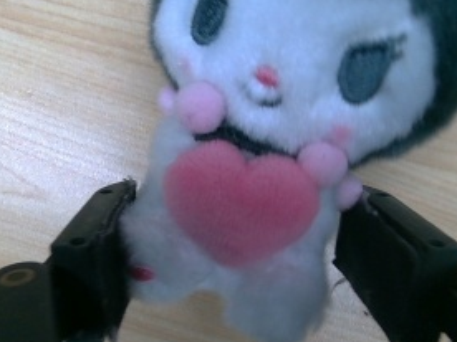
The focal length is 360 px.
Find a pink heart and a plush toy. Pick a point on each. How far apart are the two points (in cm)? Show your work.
Pink heart: at (242, 204), depth ≈ 6.7 cm
Plush toy: at (320, 80), depth ≈ 6.1 cm
Difference across the image ≈ 2.5 cm
Depth difference = 6.7 − 6.1 = 0.6 cm
Total distance = √(difference across the image² + depth difference²) = √(2.5² + 0.6²) = 2.6 cm
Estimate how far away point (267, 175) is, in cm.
6.5
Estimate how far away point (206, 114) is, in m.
0.065
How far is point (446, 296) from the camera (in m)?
0.069
